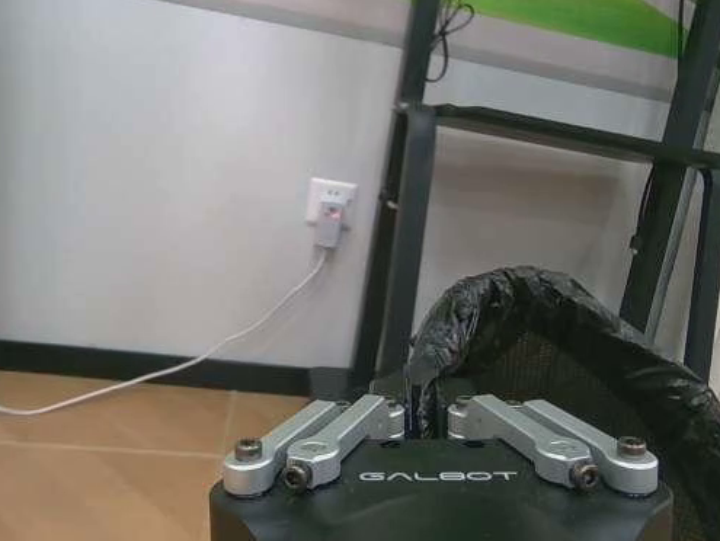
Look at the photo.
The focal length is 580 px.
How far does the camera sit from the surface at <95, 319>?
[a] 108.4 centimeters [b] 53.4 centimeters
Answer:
a
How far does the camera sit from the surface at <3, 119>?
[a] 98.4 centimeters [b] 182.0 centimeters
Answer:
a
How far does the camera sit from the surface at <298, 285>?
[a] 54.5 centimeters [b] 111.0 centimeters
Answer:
b
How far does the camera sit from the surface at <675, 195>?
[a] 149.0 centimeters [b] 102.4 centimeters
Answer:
b
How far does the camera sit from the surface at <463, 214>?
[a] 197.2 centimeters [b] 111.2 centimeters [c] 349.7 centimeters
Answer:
b
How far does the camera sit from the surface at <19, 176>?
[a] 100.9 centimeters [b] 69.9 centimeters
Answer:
a
